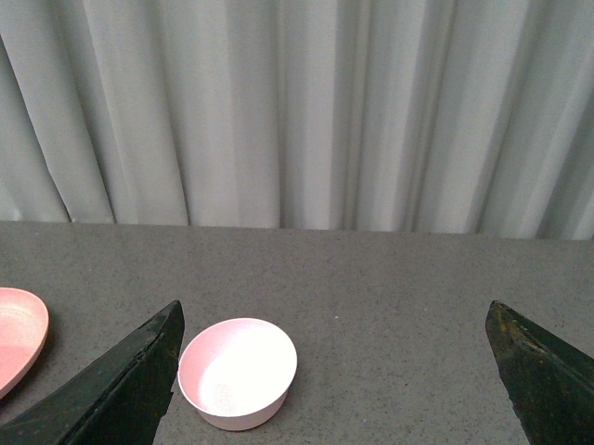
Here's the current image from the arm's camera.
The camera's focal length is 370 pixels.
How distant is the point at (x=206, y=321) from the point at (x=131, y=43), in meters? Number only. 0.414
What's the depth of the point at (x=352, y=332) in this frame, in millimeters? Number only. 482
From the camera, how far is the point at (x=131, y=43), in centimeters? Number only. 53.2
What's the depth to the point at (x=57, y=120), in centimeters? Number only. 59.1
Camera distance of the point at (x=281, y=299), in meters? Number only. 0.536
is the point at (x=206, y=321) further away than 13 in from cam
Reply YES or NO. YES
